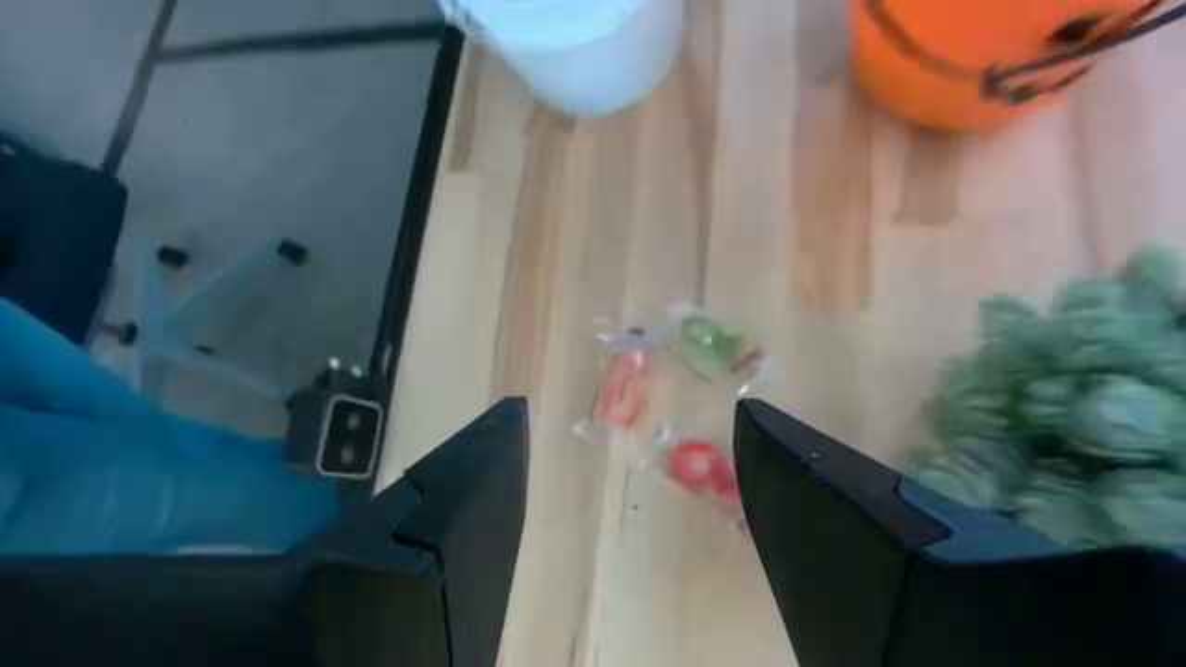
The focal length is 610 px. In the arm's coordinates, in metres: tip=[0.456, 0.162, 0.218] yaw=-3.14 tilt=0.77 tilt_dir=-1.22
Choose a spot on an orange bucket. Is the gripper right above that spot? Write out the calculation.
Orange bucket: at (966, 62)
Where the gripper would land: (744, 511)
Error right in the picture ≈ 0.112 m
Error up in the picture ≈ 0.172 m
Picture right, in the arm's axes = (cos(yaw), sin(yaw)) = (cos(-3.14), sin(-3.14)) = (-1.000, -0.002)
Picture up, in the arm's axes = (-sin(yaw), cos(yaw)) = (0.002, -1.000)
Move = error right * picture right + error up * picture up = 0.112 * (-1.000, -0.002) + 0.172 * (0.002, -1.000) = (-0.112, -0.172) m
Target = tip + move = (0.456, 0.162) + (-0.112, -0.172) = (0.344, -0.010) m
Length of the move = sqrt((-0.112)^2 + (-0.172)^2) = 0.205 m
Lined up (within 0.02 m)? 0.205 >= 0.02, so no
